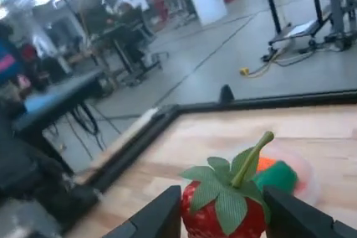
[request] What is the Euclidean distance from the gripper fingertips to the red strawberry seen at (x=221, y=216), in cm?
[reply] 2.0 cm
